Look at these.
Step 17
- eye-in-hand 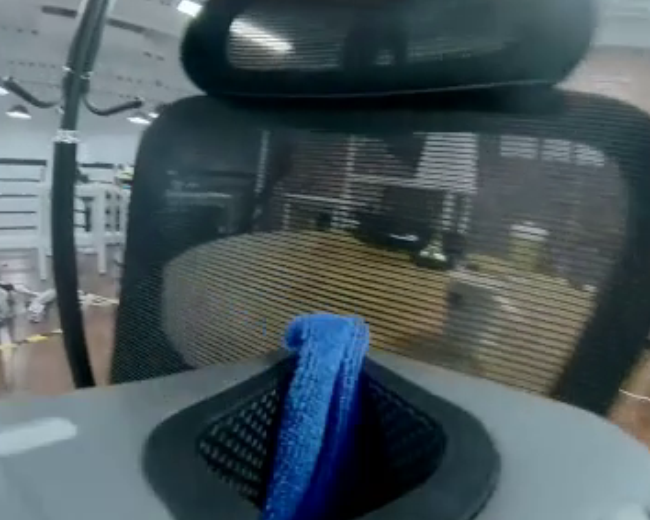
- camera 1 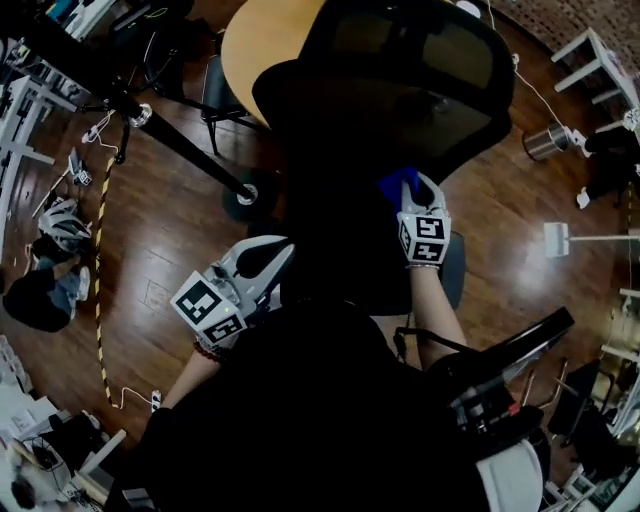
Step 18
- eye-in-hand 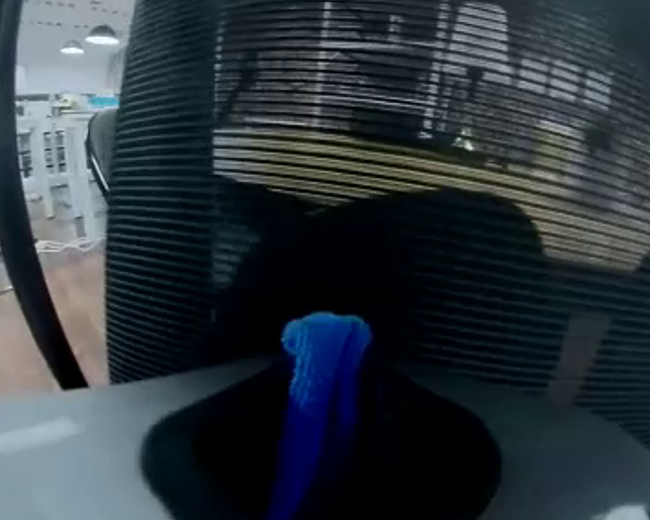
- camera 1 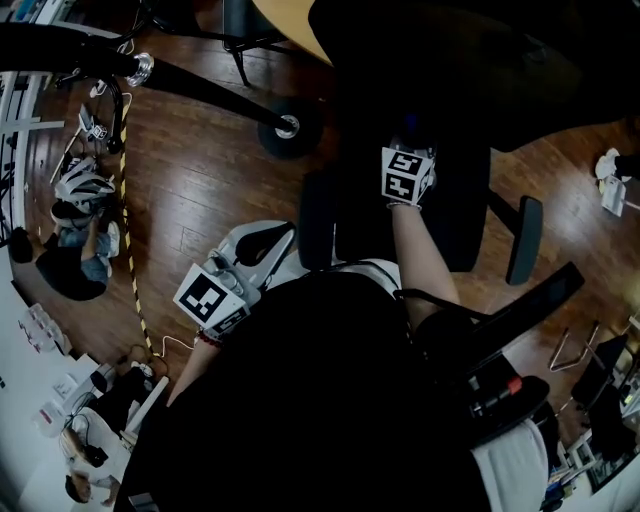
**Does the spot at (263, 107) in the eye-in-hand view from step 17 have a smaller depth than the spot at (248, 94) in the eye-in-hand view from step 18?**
No.

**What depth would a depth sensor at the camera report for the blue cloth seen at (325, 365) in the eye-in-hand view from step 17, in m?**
0.095 m.

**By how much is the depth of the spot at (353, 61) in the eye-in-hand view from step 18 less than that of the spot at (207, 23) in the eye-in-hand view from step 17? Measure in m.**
0.107 m.

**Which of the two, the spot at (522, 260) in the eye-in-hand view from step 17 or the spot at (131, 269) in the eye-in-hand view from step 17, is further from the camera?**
The spot at (131, 269) in the eye-in-hand view from step 17.

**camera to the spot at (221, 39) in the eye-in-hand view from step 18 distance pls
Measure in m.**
0.120 m.

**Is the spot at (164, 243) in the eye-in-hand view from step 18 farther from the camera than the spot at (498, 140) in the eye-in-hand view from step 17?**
No.

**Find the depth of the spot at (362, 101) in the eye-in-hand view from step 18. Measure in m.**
0.118 m.

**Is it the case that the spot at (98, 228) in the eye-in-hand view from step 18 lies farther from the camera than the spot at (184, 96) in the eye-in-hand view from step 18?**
Yes.

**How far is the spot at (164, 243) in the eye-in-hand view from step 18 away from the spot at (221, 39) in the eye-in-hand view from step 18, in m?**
0.120 m.

